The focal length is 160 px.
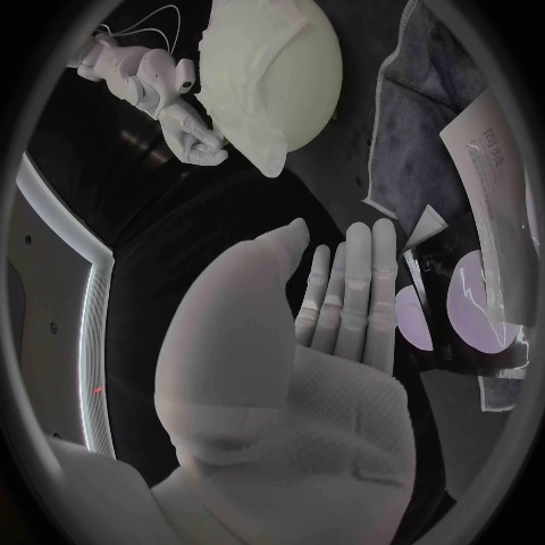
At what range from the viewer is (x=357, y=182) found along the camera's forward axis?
20.9 centimetres

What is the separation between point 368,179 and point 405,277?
0.122 metres

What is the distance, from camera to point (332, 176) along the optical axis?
10.25 inches

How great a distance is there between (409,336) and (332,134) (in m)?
0.285

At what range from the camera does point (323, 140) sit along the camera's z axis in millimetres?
231

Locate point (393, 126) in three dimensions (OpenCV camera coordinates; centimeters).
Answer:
(12.4, -12.5, 10.6)

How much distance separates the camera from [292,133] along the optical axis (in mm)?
129

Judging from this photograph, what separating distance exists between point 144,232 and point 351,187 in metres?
1.354

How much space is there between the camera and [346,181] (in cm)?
23.0

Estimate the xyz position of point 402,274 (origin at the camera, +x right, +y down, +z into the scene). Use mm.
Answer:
(172, 0, 169)

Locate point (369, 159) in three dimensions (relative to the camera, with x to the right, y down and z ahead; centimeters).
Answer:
(12.4, -12.1, 16.1)

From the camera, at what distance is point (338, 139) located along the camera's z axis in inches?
7.74

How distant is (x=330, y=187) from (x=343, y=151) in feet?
0.262

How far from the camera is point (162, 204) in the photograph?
3.147 feet

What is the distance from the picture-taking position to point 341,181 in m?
0.243

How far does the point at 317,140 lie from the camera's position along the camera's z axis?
244 mm
